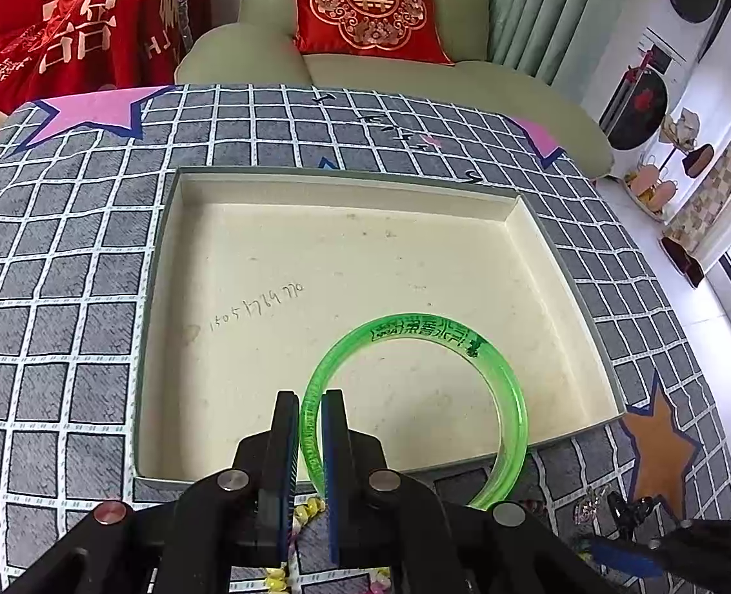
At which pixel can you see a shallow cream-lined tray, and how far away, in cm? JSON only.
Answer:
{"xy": [243, 221], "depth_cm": 27.6}

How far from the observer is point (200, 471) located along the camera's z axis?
0.173 meters

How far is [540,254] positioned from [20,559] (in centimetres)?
41.7

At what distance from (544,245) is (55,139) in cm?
47.5

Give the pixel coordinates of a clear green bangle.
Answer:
(469, 343)

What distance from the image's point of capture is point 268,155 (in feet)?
1.098

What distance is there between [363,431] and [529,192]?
13.36 inches

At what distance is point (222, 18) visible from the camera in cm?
116.7

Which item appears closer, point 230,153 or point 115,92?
point 230,153

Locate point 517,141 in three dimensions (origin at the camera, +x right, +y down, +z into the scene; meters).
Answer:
(0.219, -0.216, 0.502)

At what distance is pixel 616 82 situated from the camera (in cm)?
111.3

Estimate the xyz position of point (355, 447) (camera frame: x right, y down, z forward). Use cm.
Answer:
(-0.2, 3.8, 9.7)

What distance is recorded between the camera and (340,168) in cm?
34.9

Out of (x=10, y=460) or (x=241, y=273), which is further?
(x=241, y=273)

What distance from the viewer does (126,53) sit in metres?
0.572

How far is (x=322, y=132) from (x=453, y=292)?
21.4cm

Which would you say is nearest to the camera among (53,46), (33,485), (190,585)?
(190,585)

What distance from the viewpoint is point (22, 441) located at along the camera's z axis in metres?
0.146

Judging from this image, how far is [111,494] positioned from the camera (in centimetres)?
15.0
